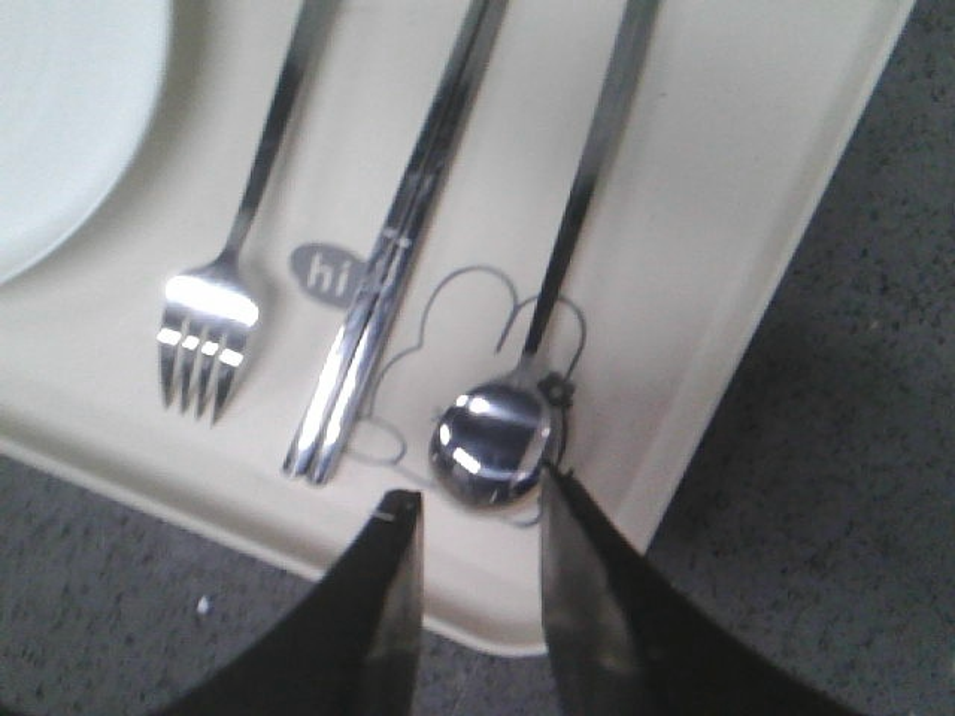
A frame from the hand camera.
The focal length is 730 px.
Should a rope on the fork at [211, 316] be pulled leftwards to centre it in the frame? no
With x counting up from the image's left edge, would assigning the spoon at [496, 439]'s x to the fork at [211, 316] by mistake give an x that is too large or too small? too large
